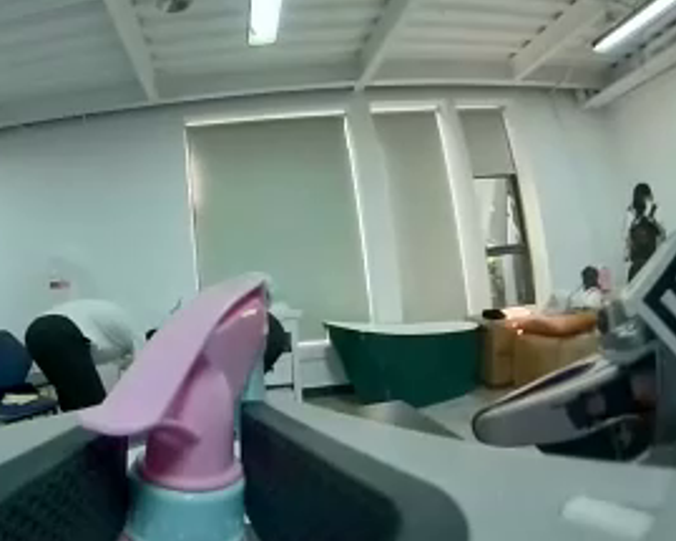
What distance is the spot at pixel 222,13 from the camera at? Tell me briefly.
About 2.26 meters from the camera.

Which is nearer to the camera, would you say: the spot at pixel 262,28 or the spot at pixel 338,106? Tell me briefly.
The spot at pixel 262,28 is nearer the lens.

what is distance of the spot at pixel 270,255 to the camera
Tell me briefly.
3.40 meters from the camera.

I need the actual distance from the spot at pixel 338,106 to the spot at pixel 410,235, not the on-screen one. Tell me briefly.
Around 1.42 meters.

